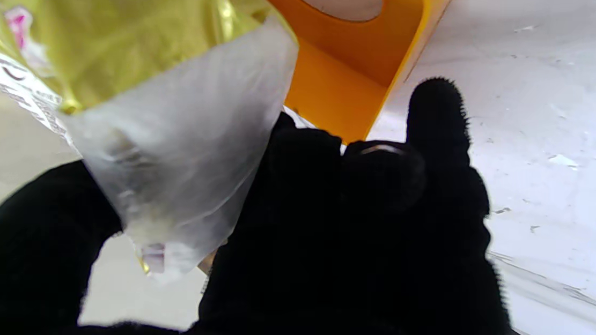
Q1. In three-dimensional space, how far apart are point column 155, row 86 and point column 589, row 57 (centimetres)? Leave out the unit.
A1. 18.1

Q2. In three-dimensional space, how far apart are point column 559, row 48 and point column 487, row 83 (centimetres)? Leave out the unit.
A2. 3.6

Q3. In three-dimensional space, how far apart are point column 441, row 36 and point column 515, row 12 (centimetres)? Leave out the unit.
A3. 3.6

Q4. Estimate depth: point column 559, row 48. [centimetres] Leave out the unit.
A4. 13.5

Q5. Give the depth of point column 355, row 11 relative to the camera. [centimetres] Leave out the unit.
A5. 18.8

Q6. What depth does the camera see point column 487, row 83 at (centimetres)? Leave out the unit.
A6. 16.8

